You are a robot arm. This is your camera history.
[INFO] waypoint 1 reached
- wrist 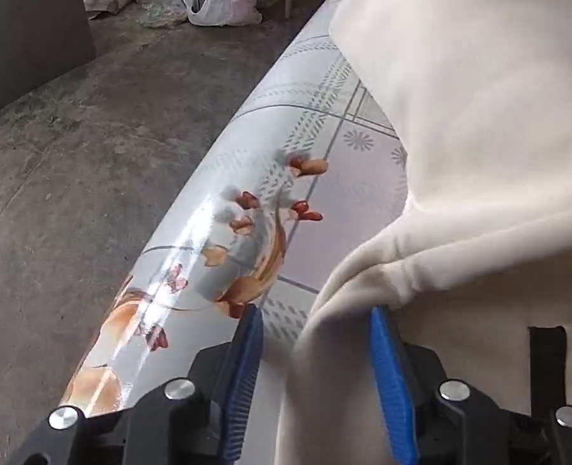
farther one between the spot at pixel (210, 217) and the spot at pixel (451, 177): the spot at pixel (210, 217)
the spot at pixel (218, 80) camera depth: 101 cm
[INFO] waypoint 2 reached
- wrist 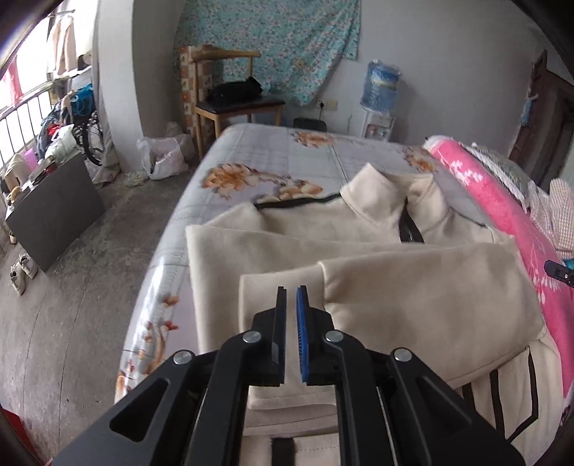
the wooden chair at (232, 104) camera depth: 91 cm
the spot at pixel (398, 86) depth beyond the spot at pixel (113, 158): 19 cm
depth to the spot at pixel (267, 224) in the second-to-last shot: 16 cm
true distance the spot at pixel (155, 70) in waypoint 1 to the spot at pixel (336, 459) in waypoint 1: 114 cm
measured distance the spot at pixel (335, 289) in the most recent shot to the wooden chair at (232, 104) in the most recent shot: 107 cm
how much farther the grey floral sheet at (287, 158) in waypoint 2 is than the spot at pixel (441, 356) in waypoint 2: 25 cm
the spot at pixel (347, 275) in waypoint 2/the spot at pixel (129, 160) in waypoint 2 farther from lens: the spot at pixel (129, 160) in waypoint 2
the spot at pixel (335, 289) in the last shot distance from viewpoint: 18 cm
